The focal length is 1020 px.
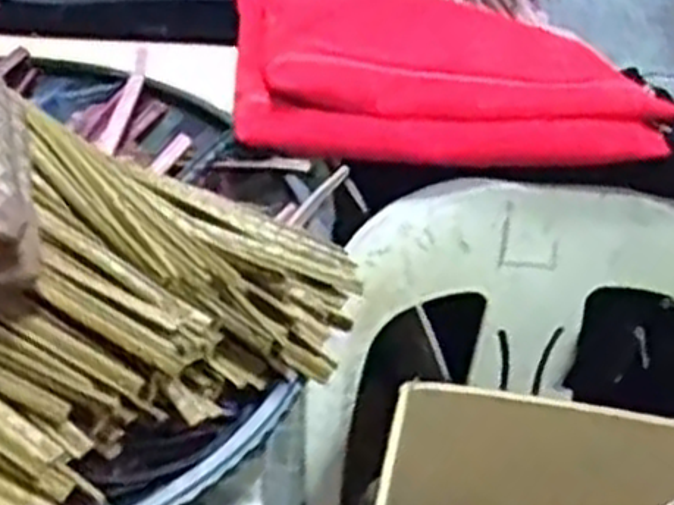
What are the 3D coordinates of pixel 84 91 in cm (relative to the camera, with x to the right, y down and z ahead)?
(-18.7, -12.0, 76.2)

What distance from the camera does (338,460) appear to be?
0.817 metres

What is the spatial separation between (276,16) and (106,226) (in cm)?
31.3

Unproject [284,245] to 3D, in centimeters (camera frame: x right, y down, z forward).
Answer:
(-3.1, -0.4, 60.2)

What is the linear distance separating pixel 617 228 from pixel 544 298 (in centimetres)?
8.4

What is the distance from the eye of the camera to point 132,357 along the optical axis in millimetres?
503

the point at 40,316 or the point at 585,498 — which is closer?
the point at 40,316

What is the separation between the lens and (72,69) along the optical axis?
77.1 cm

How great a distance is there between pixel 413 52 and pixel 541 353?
10.74 inches

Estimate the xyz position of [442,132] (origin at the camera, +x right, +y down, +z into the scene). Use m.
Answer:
(0.076, -0.086, 0.727)

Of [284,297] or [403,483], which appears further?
[403,483]

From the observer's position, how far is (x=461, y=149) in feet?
2.423

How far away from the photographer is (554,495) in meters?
0.843

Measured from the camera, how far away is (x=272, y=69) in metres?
0.741

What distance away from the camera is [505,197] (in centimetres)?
76.1

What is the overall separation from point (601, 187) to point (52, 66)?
1.399ft

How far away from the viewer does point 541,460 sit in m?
0.829

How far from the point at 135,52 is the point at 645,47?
2078mm

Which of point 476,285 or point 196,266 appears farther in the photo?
point 476,285

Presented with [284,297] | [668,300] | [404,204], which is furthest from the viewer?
[668,300]

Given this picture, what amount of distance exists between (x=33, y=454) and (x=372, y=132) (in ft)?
1.136

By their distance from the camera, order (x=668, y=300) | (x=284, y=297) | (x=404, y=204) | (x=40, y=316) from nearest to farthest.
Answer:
(x=40, y=316) < (x=284, y=297) < (x=404, y=204) < (x=668, y=300)

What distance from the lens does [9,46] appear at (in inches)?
30.74
